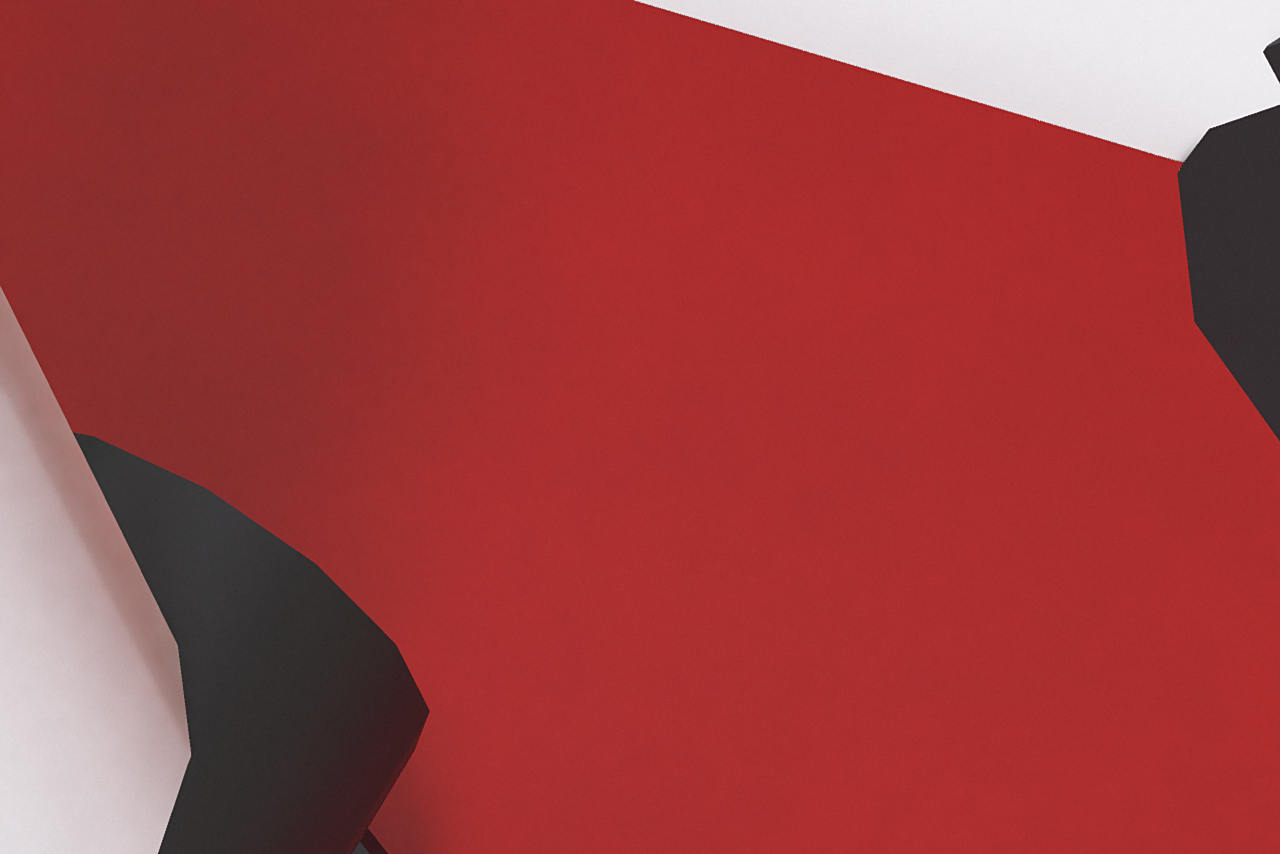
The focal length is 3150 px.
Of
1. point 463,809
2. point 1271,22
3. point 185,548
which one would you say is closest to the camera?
point 1271,22

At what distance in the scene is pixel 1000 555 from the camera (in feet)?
2.509

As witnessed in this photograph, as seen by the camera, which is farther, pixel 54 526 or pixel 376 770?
pixel 376 770

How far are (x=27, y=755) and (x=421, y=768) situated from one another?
24.2cm

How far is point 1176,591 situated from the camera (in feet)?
2.492

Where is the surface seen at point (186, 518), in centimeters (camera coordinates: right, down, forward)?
(-8.1, 1.6, 56.4)

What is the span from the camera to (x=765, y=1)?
0.980ft

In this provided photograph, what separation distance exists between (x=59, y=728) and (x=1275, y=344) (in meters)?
0.243

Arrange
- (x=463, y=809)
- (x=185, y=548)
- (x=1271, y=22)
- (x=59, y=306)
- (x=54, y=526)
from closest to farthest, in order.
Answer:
(x=1271, y=22)
(x=54, y=526)
(x=185, y=548)
(x=463, y=809)
(x=59, y=306)

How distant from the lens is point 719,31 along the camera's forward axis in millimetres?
845

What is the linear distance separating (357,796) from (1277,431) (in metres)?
0.284

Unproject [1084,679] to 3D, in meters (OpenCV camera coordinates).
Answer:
(0.105, 0.060, 0.748)

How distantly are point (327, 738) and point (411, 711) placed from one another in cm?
2.7

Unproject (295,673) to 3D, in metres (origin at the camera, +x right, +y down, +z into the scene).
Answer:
(-0.062, 0.044, 0.568)

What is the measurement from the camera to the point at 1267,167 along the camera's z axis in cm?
30.4

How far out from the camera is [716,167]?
2.700 feet

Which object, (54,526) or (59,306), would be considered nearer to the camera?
(54,526)

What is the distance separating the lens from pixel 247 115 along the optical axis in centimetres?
83.2

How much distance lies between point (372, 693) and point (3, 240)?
10.84 inches

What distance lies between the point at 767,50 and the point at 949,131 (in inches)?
2.14

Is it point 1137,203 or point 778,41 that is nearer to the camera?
point 778,41

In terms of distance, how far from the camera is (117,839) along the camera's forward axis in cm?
53.4

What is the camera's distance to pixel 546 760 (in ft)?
2.420
